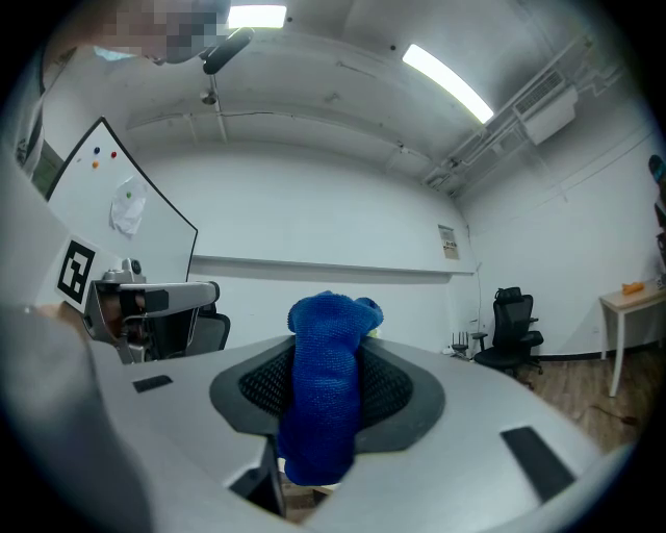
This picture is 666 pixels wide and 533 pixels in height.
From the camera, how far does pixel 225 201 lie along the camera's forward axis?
4.436 feet

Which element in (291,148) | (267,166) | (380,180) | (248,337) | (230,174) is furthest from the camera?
(380,180)

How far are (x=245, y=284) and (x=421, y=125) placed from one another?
9.619 feet

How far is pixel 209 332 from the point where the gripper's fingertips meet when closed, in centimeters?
109.6

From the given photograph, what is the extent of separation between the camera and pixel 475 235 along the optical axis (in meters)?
2.18

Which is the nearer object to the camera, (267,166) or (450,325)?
(267,166)

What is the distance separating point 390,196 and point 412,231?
0.57 m

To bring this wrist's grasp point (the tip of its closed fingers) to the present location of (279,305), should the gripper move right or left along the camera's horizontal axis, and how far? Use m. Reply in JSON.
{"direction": "left", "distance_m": 0.472}

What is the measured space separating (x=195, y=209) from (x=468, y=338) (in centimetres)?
362.7

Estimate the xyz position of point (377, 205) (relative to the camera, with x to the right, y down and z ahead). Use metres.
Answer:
(0.578, -0.685, 1.853)

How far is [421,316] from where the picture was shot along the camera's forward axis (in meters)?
1.77

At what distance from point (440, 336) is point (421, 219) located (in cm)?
167.6

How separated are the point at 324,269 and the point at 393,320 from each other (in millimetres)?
989

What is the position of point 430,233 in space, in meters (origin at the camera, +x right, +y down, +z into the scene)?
(1.421, -0.383, 2.007)

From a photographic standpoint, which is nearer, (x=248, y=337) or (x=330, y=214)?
(x=248, y=337)

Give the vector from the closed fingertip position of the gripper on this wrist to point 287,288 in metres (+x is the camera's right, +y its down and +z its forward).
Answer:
(-0.406, 0.219, 1.349)

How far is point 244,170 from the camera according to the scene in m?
1.50

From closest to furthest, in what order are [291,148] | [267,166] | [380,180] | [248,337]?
[248,337], [267,166], [291,148], [380,180]

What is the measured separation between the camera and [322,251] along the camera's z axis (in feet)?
4.88

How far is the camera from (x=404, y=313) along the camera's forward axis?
1711 millimetres

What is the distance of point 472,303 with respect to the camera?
2014mm

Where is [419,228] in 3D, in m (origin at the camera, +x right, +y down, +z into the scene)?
(1.226, -0.441, 1.968)

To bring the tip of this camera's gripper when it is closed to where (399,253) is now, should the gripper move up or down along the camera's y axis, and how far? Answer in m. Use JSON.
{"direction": "up", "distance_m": 0.135}

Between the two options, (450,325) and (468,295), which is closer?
(450,325)

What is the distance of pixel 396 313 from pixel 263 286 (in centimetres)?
147.5

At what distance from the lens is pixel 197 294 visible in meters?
0.12

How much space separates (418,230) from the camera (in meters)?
1.95
